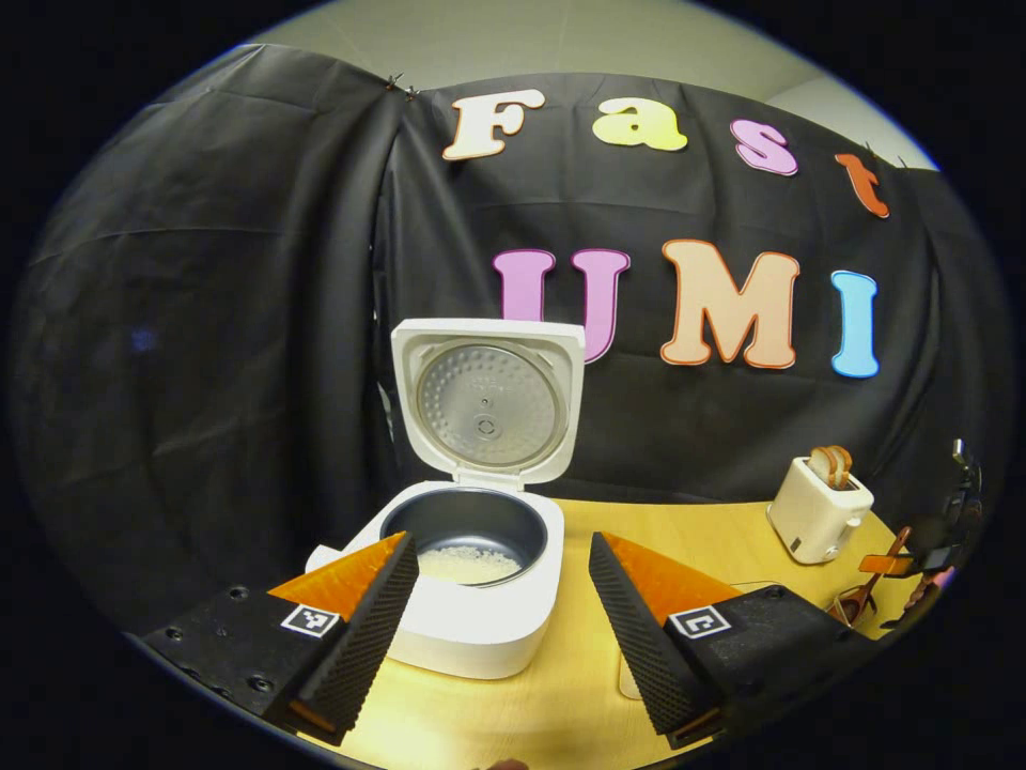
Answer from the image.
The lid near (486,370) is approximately 0.225 meters in width.
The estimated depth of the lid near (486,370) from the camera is 0.385 meters.
